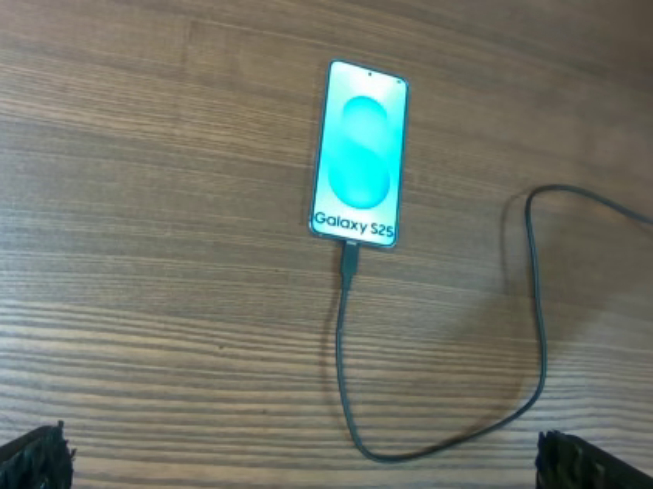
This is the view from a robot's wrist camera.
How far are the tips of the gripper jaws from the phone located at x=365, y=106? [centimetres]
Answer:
35.3
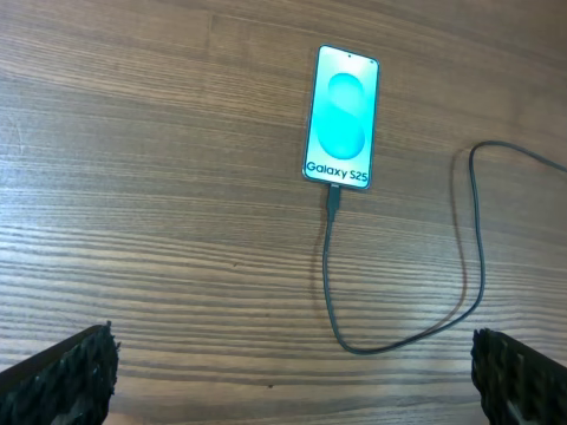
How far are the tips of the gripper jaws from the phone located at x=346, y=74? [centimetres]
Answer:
35.5
